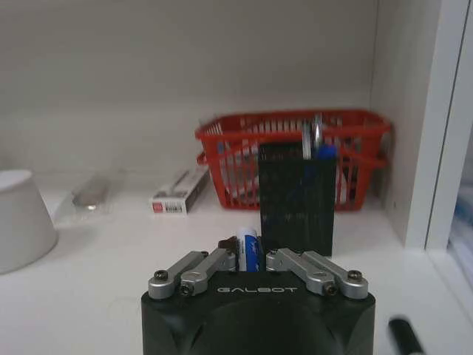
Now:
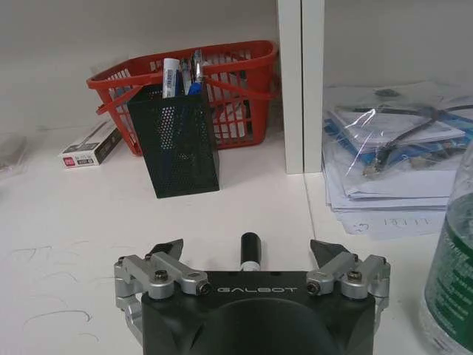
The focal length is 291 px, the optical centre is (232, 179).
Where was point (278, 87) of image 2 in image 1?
[385, 155]
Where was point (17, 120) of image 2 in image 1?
[100, 162]
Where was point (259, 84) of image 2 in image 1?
[371, 151]
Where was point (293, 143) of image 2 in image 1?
[418, 215]
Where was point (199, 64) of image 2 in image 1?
[318, 127]
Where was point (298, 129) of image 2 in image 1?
[427, 201]
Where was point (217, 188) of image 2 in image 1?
[329, 253]
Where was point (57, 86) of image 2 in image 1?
[145, 134]
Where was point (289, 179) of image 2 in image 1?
[409, 253]
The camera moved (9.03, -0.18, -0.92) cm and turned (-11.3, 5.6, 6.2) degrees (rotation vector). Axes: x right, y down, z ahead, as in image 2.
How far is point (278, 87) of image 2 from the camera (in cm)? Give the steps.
Match in image 1: (385, 155)
Lens distortion: small
Corrected for the turn = (385, 155) rotated by (11.3, -5.6, -6.2) degrees = (349, 83)
Parallax in x = 349 - 278 = 71 px
Pixels from centre = 349 - 232 = 117 px
Depth = (focal length * move right - pixels from centre * move ahead) / parallax = (291 * 9.03 - 117 * (-0.92)) / 71 = (2627.73 - (-107.64)) / 71 = 2735.37 / 71 = 38.5 cm
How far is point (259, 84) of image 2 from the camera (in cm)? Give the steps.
Match in image 1: (371, 151)
Lens distortion: small
Corrected for the turn = (371, 151) rotated by (11.3, -5.6, -6.2) degrees = (336, 80)
Parallax in x = 336 - 259 = 77 px
Pixels from centre = 336 - 232 = 104 px
Depth = (focal length * move right - pixels from centre * move ahead) / parallax = (291 * 9.03 - 104 * (-0.92)) / 77 = (2627.73 - (-95.68)) / 77 = 2723.41 / 77 = 35.4 cm
